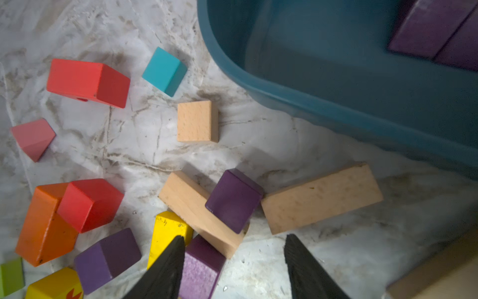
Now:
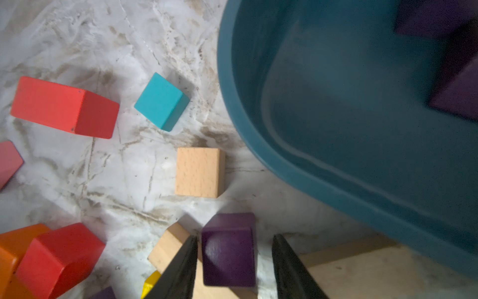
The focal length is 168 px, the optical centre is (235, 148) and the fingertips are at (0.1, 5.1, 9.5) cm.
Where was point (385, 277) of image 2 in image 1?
[350, 191]
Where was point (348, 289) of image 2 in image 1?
[320, 204]
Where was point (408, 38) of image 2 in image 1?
out of view
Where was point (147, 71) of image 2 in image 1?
[151, 49]
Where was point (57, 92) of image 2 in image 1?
[81, 67]
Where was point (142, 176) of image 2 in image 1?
[151, 136]
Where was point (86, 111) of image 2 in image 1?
[104, 80]
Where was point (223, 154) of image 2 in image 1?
[215, 108]
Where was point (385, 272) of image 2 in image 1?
[349, 188]
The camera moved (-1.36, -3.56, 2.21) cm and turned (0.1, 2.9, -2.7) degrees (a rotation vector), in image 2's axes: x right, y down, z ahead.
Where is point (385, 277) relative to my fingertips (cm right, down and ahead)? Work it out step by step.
Same point in image 1: (350, 191)
Lens distortion: small
With the camera's turn undone = (350, 191) rotated by (-0.1, -2.9, 2.7) degrees = (336, 195)
Disparity in y = 195 − 277 = -82 px
Pixels from centre = 195 − 148 = 47 px
Depth = (focal length × move down − pixels from centre × move ahead) ÷ disparity = (168 × (-3.56) − 47 × 2.21) ÷ (-82) = (-598.08 − 103.87) ÷ (-82) = -701.95 ÷ (-82) = 8.6 cm
Right of the camera ≈ 7.7 cm
Down from the camera ≈ 6.2 cm
Offset = (right, down, depth) − fingertips = (7.7, 6.2, 8.6) − (0.1, 5.1, 9.5) = (7.6, 1.1, -0.9) cm
Would closing now pinch that exact spot? no
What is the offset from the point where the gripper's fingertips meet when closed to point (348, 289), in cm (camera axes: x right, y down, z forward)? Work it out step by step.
Same point in image 1: (320, 204)
Lens distortion: small
With the camera's turn undone = (320, 204) rotated by (-0.1, -2.9, 2.7) degrees = (307, 207)
Disparity in y = 207 − 289 = -82 px
Pixels from centre = 207 − 148 = 59 px
Depth = (focal length × move down − pixels from centre × move ahead) ÷ disparity = (168 × (-3.56) − 59 × 2.21) ÷ (-82) = (-598.08 − 130.39) ÷ (-82) = -728.47 ÷ (-82) = 8.9 cm
Right of the camera ≈ 6.0 cm
Down from the camera ≈ 7.0 cm
Offset = (right, down, depth) − fingertips = (6.0, 7.0, 8.9) − (0.1, 5.1, 9.5) = (5.9, 1.9, -0.6) cm
Would closing now pinch that exact spot? no
